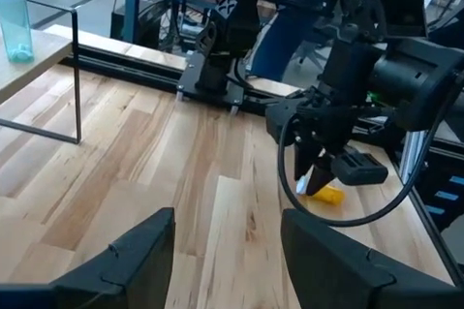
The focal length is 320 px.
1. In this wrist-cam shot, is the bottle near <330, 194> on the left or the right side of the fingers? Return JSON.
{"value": "right"}
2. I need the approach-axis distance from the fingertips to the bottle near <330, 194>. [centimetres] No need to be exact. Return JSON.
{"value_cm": 31}
